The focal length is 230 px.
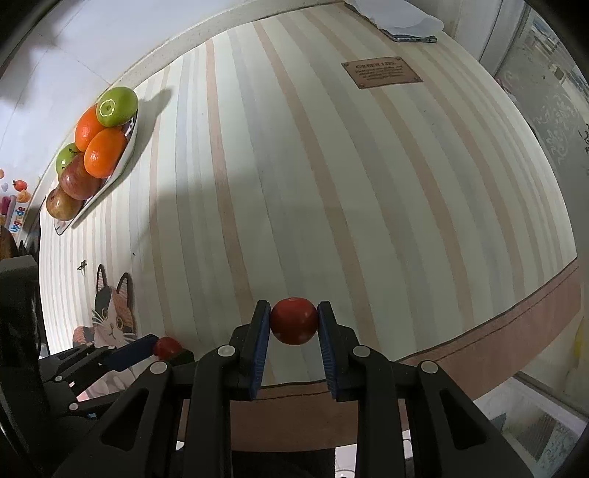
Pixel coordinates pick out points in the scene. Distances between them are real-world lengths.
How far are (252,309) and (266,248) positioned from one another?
0.157 feet

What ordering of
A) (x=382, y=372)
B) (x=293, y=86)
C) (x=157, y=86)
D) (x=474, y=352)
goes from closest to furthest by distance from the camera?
1. (x=382, y=372)
2. (x=474, y=352)
3. (x=293, y=86)
4. (x=157, y=86)

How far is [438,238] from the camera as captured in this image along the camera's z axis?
0.469 feet

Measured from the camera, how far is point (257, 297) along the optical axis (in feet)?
0.548

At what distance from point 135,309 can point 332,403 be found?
0.695 feet

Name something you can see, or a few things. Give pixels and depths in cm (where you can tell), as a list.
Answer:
- brown label [381,72]: 16.7 cm
- green apple [117,106]

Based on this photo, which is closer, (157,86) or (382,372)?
(382,372)

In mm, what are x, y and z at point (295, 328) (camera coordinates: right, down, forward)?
(1, 38, 105)

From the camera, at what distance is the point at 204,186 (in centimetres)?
19.0

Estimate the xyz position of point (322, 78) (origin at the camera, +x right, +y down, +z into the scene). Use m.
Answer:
(0.030, -0.173, 0.179)

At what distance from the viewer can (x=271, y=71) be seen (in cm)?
19.4

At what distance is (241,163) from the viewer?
184 mm

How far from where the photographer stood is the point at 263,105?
188 millimetres

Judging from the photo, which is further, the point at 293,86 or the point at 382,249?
the point at 293,86

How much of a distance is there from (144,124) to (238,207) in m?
0.222

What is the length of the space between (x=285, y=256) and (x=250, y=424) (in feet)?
0.498

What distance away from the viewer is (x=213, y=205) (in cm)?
18.5

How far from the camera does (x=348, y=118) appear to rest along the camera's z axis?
168 mm
